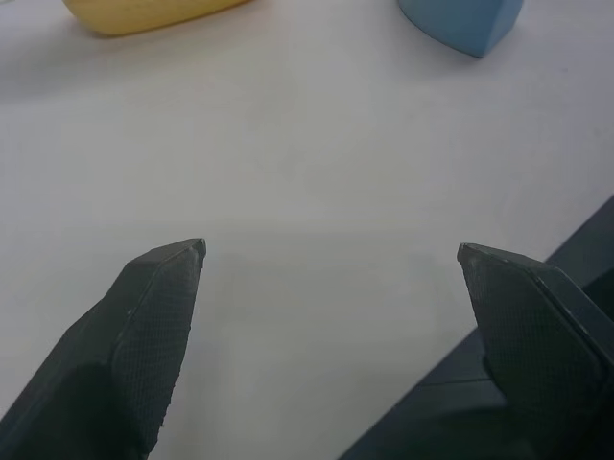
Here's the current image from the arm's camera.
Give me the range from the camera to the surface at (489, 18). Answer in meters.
Estimated at 0.175 m.
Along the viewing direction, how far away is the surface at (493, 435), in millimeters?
Around 105 mm.
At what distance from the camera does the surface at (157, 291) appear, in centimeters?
It's 7.1 cm away.
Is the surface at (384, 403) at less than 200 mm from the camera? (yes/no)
Yes
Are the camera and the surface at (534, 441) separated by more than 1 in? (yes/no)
Yes
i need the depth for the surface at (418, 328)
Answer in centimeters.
I'd say 11.5 cm.
